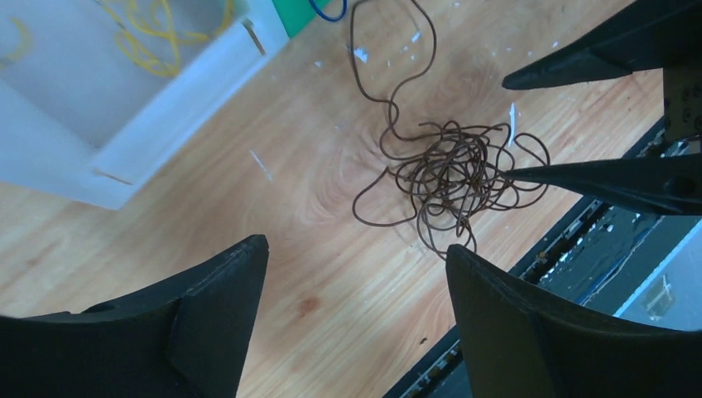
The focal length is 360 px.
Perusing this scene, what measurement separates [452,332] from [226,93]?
265mm

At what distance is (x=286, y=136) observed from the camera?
222 mm

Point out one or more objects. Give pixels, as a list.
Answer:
- clear-white bin (124, 124)

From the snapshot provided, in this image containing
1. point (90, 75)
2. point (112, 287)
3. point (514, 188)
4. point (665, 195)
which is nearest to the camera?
point (665, 195)

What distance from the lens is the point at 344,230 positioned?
0.825 ft

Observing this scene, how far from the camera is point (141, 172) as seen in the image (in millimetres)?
167

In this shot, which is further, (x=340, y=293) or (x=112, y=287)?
(x=340, y=293)

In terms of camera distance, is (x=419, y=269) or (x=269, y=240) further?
(x=419, y=269)

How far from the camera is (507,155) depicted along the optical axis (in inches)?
11.37

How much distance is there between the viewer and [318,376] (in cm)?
27.2

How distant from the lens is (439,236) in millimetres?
283

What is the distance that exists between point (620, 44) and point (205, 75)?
183 millimetres

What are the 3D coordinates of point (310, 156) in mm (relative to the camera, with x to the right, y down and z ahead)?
(-30, -30, 231)

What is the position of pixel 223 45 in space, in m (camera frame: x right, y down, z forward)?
(-0.059, -0.070, 0.158)

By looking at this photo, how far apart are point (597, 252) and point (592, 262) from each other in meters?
0.011

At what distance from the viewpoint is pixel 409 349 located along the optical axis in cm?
29.9

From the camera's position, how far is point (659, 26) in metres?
0.141

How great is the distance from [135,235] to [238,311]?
12.6 cm
